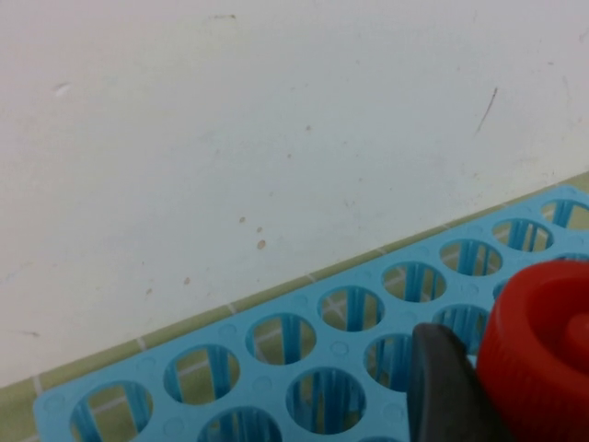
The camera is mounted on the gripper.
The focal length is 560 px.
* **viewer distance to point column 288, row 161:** 12.2 inches
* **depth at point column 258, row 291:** 13.8 inches
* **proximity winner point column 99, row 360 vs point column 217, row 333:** Point column 217, row 333
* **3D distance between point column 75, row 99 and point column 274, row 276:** 6.4 inches
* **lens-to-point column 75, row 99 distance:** 9.3 inches
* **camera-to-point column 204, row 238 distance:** 12.2 inches
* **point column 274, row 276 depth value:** 13.8 inches
